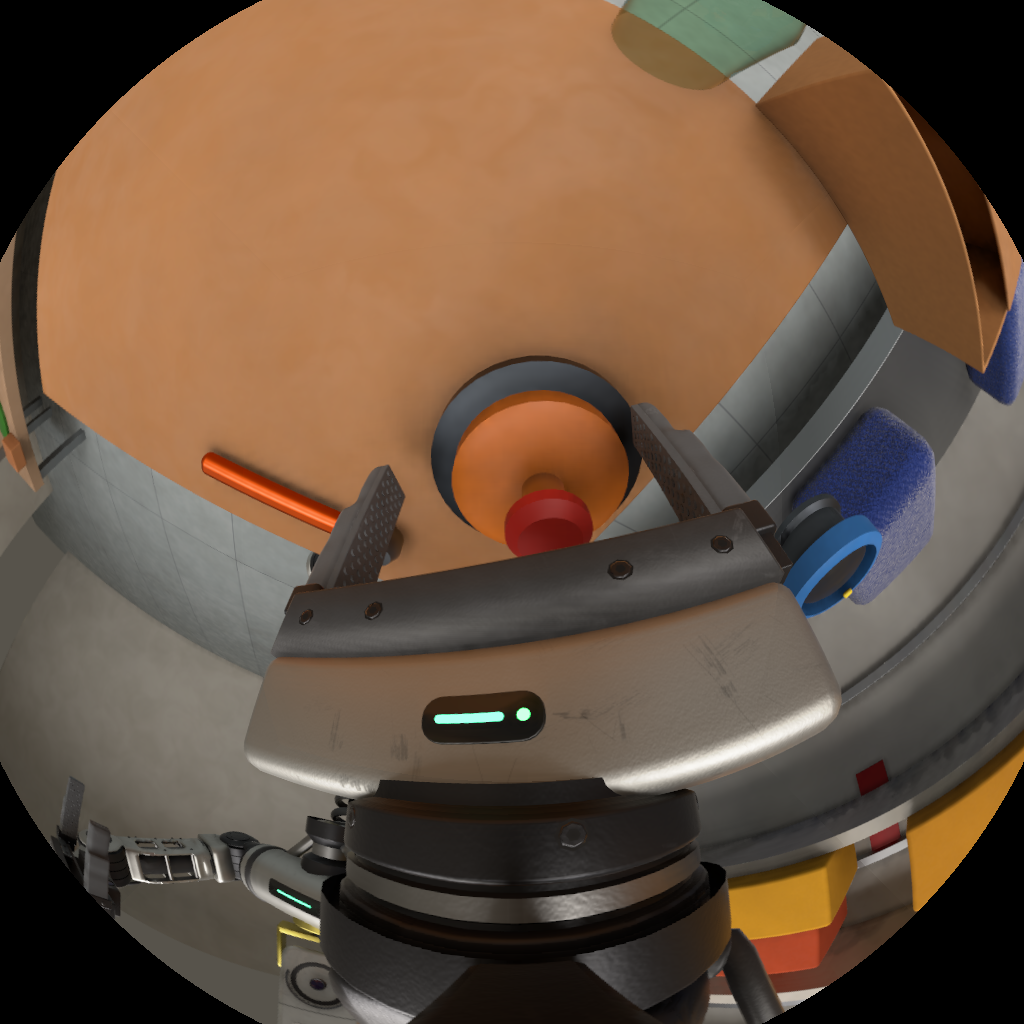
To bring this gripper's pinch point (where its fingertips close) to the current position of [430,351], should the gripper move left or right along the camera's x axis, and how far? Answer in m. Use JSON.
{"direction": "left", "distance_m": 0.037}

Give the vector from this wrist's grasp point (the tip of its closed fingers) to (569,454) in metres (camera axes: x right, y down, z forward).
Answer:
(0.026, 0.002, -0.002)

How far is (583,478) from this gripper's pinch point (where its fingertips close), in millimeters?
36

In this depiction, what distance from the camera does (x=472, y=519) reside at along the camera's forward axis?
17.3 centimetres

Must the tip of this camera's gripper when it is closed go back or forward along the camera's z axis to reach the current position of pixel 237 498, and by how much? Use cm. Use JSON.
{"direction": "forward", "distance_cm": 4.6}

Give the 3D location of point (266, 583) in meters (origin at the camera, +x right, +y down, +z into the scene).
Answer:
(-1.381, 0.402, 1.561)

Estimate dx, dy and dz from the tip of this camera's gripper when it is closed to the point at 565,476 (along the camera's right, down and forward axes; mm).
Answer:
(26, 11, 5)

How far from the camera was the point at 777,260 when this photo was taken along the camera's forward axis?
0.347 feet

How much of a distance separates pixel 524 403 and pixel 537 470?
3.1cm

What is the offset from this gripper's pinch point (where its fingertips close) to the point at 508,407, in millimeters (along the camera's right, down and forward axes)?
(0, -16, -12)

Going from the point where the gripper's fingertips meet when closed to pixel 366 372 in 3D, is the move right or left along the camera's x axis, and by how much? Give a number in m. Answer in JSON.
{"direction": "left", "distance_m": 0.071}

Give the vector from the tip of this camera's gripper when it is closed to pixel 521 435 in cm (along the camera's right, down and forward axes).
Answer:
(0.5, -0.5, -0.8)

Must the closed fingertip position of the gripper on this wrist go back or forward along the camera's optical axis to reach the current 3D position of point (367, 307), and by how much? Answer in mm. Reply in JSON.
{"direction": "back", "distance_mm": 20}

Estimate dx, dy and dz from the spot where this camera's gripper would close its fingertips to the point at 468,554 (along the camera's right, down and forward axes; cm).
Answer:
(-2.9, 5.6, 8.2)

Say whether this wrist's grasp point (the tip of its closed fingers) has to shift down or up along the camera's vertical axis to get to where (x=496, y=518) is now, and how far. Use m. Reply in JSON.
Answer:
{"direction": "down", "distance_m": 0.030}

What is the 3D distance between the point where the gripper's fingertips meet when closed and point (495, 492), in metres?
0.021

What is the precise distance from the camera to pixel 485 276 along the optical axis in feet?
0.411

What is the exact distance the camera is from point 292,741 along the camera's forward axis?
0.144 ft

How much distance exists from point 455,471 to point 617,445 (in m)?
0.075

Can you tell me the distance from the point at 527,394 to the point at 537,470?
0.112ft
